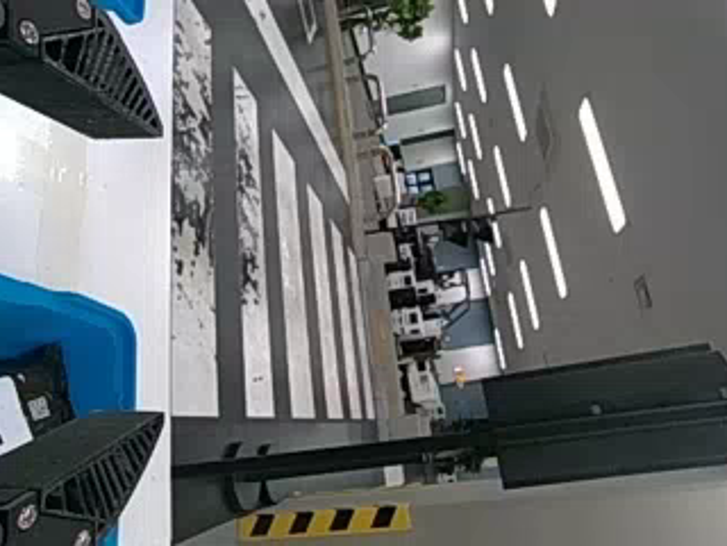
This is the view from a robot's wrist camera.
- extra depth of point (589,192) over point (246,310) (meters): 1.80
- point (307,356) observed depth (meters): 3.88
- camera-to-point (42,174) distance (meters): 0.43
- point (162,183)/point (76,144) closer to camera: point (76,144)
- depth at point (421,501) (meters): 2.20
